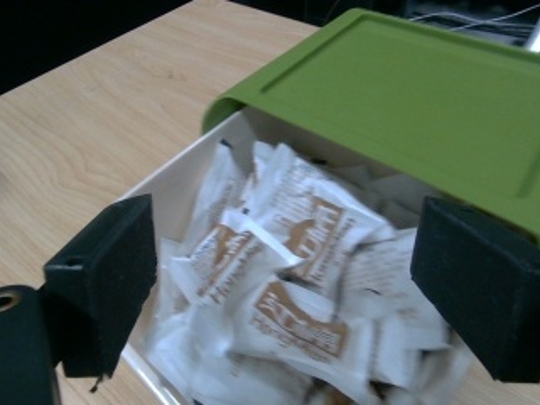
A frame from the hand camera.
what is distance of pixel (x=345, y=361) to the camera
[cm] Just the number. 14.7
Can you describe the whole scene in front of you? A white box filled with small white packets with brown printing sits on a light wood-grain table. A green lid covers part of the box, and my two dark gripper fingers show at the left and right. The background beyond the table is dark, with some cables at the top right.
Estimate how far from the lens the lid at (x=432, y=102) is. [cm] Just the number. 17.4
How far off is the box at (x=169, y=179) from whoever took this picture in cm? Just the number. 16.9
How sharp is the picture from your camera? It is rather soft and slightly blurry, so the printing on the packets is hard to read.
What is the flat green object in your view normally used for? It looks like a lid, which is normally used to cover a container and protect what's inside.
